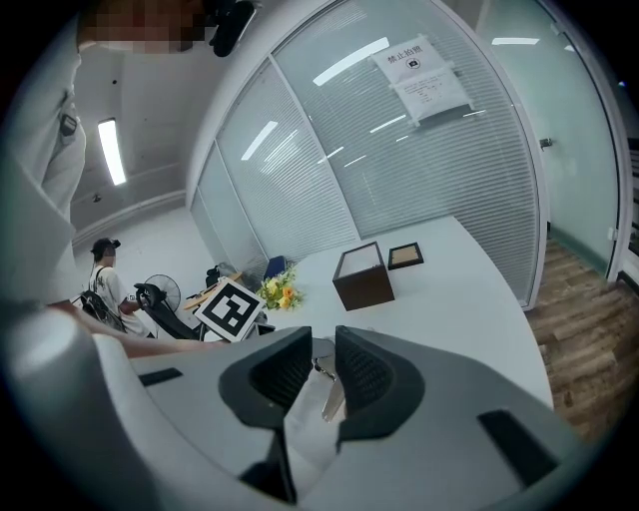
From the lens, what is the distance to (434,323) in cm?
22.0

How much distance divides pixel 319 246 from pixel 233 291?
3.306ft

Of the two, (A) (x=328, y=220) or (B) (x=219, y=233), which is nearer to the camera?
(A) (x=328, y=220)

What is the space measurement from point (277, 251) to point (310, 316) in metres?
1.175

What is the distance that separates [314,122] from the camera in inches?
30.11

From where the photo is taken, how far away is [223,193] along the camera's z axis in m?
1.598

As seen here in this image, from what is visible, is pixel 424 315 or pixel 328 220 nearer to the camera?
pixel 424 315

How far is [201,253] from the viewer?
2.793 m

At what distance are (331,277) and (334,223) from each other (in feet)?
1.678

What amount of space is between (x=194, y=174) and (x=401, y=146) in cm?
288.9

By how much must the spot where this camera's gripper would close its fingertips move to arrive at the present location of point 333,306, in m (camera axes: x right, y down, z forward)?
(0.038, 0.095, 0.311)

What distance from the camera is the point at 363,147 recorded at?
2.341 ft

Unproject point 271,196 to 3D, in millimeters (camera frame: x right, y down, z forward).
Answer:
(-447, -507, 1211)

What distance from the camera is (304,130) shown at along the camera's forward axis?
81.5cm

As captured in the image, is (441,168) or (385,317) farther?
(441,168)

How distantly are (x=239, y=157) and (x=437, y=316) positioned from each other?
1.774m

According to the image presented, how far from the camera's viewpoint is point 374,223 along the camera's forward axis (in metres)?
0.881

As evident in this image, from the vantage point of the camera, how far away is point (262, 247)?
1.606 meters

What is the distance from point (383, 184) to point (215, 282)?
3412 millimetres

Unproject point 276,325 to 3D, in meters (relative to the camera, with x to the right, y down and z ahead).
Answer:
(-0.150, 0.226, 0.446)

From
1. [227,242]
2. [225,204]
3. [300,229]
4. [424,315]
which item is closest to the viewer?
[424,315]

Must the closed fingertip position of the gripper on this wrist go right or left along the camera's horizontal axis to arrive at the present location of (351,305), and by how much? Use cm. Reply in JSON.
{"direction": "right", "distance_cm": 7.9}

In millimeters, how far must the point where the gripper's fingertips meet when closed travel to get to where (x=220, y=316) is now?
122

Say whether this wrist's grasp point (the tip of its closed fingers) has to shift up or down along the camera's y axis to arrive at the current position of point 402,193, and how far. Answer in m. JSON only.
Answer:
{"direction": "up", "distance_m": 0.386}

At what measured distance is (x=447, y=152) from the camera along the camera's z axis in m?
0.518

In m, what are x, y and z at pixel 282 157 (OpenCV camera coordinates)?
(-0.305, -0.727, 0.987)

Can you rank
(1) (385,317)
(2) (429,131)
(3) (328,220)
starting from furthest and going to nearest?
(3) (328,220) > (2) (429,131) > (1) (385,317)
